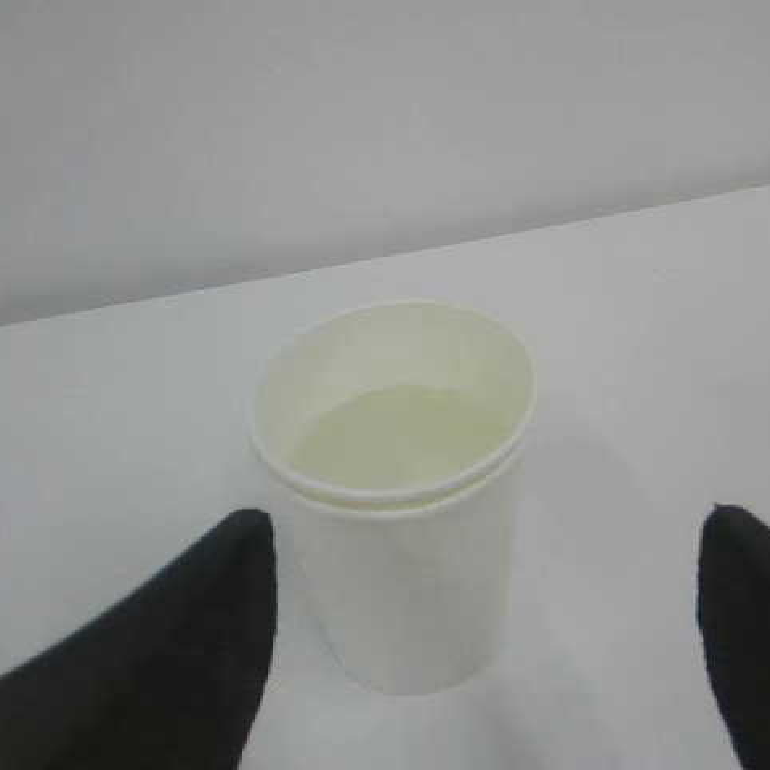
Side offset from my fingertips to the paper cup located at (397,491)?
left 1.8 cm
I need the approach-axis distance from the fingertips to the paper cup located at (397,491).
3.7 cm
